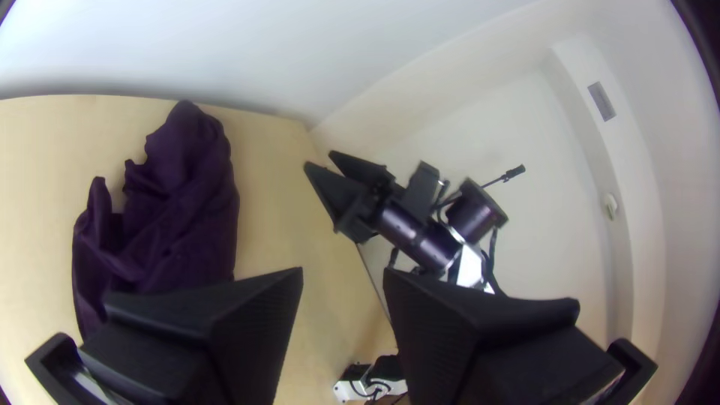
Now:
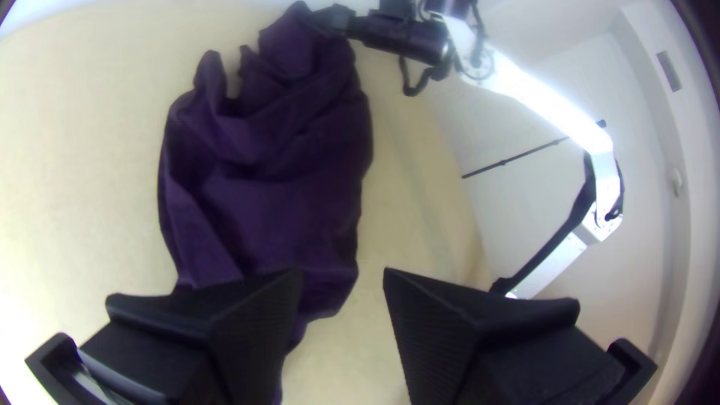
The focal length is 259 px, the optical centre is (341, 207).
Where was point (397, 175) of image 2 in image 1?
[275, 264]
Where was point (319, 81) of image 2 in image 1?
[188, 194]
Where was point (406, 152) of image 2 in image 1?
[287, 238]
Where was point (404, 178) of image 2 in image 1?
[283, 264]
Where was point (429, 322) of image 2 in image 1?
on the gripper
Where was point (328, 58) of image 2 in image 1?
[200, 165]
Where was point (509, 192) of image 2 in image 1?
hidden
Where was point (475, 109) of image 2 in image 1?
[394, 161]
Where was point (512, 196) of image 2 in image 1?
hidden
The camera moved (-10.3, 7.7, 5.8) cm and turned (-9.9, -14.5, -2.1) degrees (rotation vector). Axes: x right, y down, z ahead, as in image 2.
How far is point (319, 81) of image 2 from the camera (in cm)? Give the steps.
Same point in image 1: (188, 194)
Lens distortion: too large to triangulate
Depth ~ 30.3 cm
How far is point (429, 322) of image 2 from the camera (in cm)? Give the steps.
Same point in image 1: it moves with the camera, so can't triangulate
Depth ~ 6.4 cm
